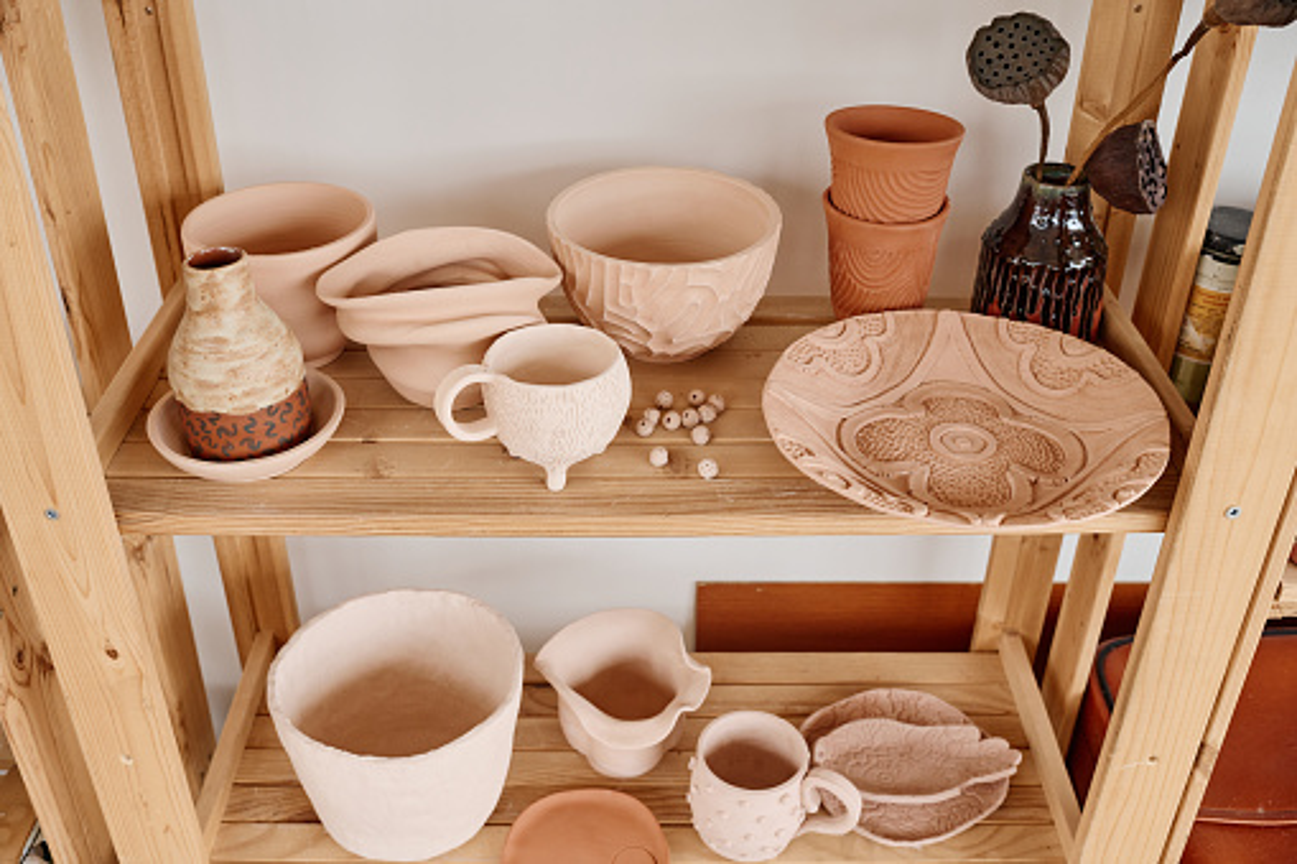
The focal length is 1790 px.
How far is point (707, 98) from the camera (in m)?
1.347
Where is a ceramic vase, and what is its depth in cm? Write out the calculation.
Pixel: (437, 299)
Endpoints: (340, 324), (559, 271)
Span in the image = √((559 - 340)² + (324 - 271)²) = 225 px
Real span ≈ 15.1 cm
Depth = focal length × real span / span in the image = 1790 × 15.1 / 225 = 120.1 cm
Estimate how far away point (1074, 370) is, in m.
1.229
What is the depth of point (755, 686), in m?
1.557
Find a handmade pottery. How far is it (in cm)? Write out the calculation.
Pixel: (967, 419)
Endpoints: (763, 398), (1165, 444)
Span in the image = √((1165 - 763)² + (444 - 398)²) = 405 px
Real span ≈ 27.3 cm
Depth = focal length × real span / span in the image = 1790 × 27.3 / 405 = 120.7 cm
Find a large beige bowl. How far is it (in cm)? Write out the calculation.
Pixel: (663, 256)
Endpoints: (554, 248), (773, 263)
Span in the image = √((773 - 554)² + (263 - 248)²) = 220 px
Real span ≈ 15.6 cm
Depth = focal length × real span / span in the image = 1790 × 15.6 / 220 = 126.9 cm
